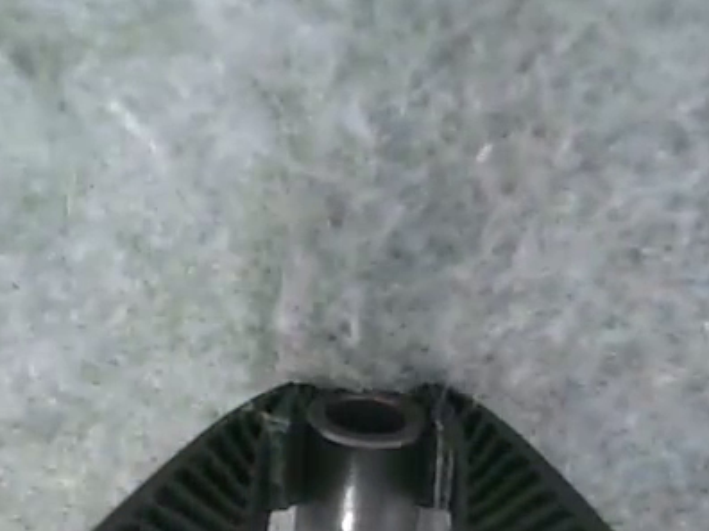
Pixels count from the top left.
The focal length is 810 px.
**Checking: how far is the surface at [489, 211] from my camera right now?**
11.1 cm

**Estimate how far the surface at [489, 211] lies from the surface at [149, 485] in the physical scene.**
5.7 cm

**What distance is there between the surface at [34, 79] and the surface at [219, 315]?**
4.1 cm

